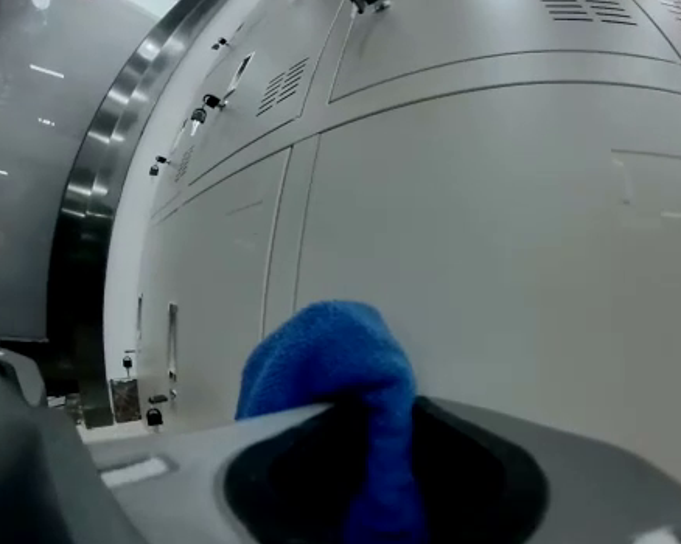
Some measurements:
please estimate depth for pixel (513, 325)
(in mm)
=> 79 mm.
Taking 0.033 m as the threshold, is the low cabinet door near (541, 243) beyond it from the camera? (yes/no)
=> Yes.
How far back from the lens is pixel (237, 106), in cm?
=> 30.1 cm.
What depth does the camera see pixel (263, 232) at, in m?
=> 0.189 m.
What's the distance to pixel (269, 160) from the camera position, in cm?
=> 20.4 cm.
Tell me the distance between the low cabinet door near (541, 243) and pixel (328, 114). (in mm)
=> 174 mm.
